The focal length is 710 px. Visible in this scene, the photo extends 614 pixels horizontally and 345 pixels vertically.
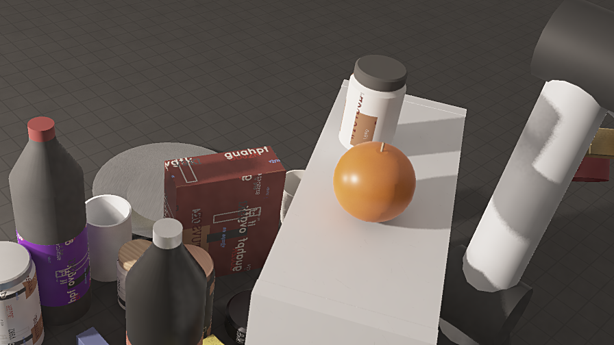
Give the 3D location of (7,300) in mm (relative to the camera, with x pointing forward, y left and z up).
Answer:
(866, 363, -156)

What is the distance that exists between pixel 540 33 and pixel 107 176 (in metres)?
1.33

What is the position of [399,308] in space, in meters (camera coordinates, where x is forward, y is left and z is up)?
(0.619, -0.080, -0.118)

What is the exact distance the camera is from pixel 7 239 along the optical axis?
1.11 metres

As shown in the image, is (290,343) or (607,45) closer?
(290,343)

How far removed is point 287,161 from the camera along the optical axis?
1376mm

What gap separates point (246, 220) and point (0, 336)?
1.192ft

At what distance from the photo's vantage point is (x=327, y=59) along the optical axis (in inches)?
68.01

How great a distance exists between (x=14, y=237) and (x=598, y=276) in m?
0.97

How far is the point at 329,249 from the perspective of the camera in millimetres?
666

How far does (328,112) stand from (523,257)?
685mm

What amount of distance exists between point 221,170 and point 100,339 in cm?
28.2

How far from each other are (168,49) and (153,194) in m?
0.53

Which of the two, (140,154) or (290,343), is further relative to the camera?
(140,154)

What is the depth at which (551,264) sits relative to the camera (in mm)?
1241

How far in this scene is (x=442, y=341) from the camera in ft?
3.35

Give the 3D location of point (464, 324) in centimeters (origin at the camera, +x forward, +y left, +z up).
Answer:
(98.0, -21.7, -20.9)

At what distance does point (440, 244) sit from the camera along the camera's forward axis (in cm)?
69.2

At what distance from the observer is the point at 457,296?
97.7 centimetres

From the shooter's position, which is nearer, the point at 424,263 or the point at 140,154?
the point at 424,263

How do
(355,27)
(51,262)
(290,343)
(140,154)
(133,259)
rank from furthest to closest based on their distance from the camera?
(355,27), (140,154), (133,259), (51,262), (290,343)

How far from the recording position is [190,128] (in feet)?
4.66

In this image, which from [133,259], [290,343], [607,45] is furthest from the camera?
[133,259]
